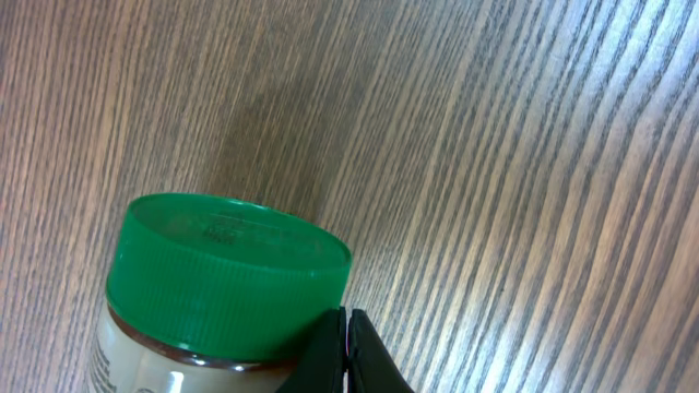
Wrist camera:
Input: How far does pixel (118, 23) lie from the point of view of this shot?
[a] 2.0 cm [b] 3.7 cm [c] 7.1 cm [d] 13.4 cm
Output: d
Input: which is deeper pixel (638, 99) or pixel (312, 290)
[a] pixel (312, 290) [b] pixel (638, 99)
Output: b
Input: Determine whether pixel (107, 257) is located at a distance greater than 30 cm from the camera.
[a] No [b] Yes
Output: a
